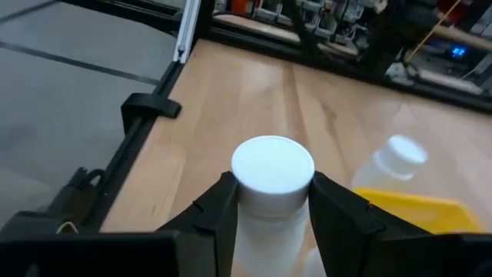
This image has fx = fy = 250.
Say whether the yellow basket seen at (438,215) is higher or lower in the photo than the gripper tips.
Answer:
The yellow basket seen at (438,215) is lower in the photo.
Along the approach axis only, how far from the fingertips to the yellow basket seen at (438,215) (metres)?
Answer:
Roughly 0.082 metres ahead of the tips.
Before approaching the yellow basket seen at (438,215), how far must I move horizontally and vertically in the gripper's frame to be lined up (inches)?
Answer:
The gripper should go 6.1 inches to the right and 3.2 inches down.
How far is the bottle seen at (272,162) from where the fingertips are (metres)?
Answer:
The bottle seen at (272,162) is 0.009 metres away.
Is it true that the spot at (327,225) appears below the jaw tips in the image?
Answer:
Yes.
